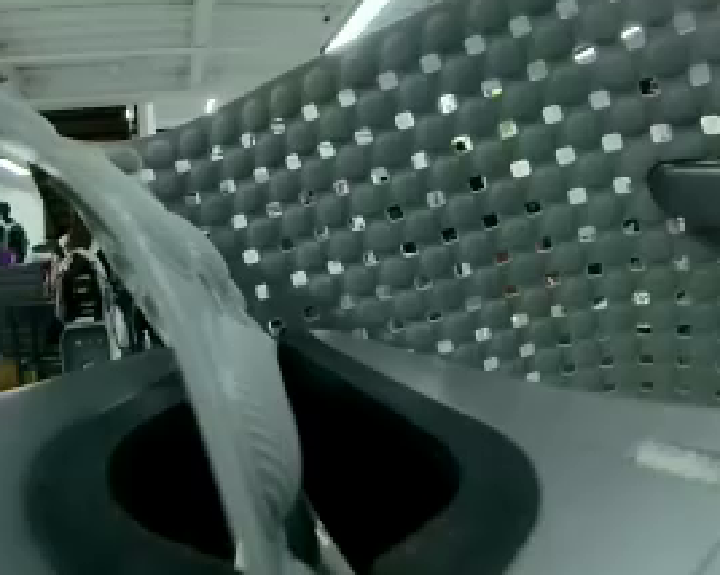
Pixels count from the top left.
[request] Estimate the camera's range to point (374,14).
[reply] Point (374,14) appears at a camera distance of 2.13 m.
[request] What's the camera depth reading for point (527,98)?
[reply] As far as I can tell, point (527,98) is 0.21 m from the camera.
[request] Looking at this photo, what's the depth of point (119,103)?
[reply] The camera is separated from point (119,103) by 2.83 m.
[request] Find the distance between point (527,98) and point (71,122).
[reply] distance from point (527,98) to point (71,122) is roughly 4.20 m
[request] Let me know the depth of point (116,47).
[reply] As far as I can tell, point (116,47) is 2.22 m from the camera.
